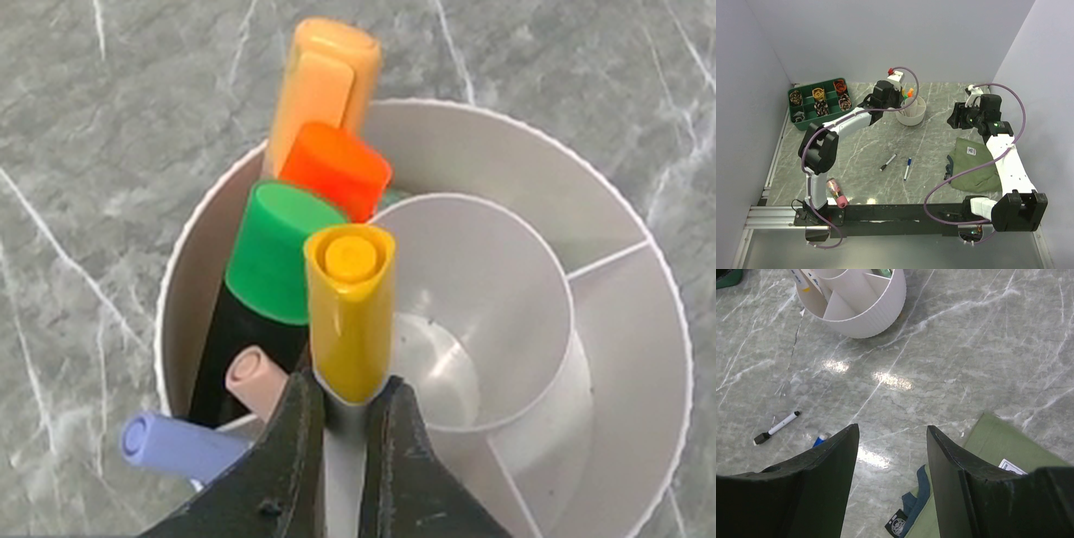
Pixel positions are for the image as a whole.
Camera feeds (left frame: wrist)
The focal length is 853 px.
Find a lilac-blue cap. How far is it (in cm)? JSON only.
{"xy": [170, 445], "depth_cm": 19.4}
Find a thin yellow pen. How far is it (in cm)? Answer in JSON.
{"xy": [352, 294], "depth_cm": 11.0}
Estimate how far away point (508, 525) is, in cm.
23.1
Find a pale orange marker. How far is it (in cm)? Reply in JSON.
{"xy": [322, 79], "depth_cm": 21.2}
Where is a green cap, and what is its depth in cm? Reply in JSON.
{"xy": [278, 256], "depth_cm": 20.5}
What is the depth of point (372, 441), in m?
0.114
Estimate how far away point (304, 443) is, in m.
0.109
